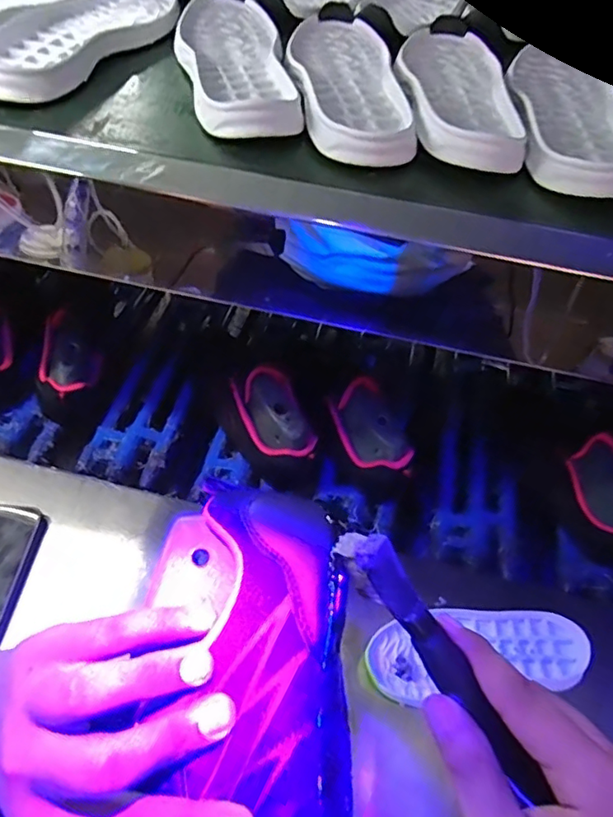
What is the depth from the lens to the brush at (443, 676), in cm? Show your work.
Edge pixels: (350, 532), (554, 805)
Actual size parallel to the image plane ≈ 15.0 cm
Size in the image = √((554 − 350)² + (805 − 532)²) = 341 px
Focal length ≈ 570 px
Distance = focal length × actual size / size in the image = 570 × 15.0 / 341 = 25.1 cm
